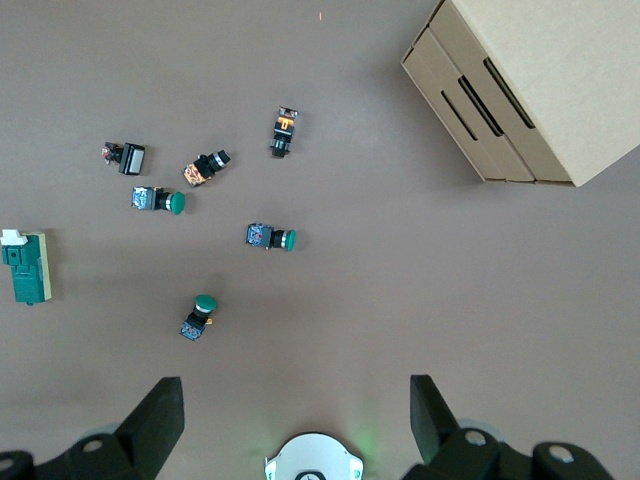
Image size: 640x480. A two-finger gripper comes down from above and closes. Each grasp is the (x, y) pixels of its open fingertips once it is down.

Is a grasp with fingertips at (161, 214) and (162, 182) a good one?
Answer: Yes

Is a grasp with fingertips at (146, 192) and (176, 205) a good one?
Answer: No

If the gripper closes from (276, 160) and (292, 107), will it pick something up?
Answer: Yes

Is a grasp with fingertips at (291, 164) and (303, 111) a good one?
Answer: No

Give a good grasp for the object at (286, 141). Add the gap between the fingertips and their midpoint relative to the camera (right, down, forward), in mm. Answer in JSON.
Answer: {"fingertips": [[269, 129], [299, 137]], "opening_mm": 50, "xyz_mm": [-62, -176, 633]}

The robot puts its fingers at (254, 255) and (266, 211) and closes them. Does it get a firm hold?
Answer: Yes

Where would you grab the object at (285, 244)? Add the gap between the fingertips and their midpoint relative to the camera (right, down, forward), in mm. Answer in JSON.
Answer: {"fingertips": [[269, 251], [274, 220]], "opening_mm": 56, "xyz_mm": [-87, -9, 665]}

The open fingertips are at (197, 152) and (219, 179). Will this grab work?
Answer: Yes

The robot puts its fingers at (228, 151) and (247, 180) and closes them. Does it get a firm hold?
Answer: No

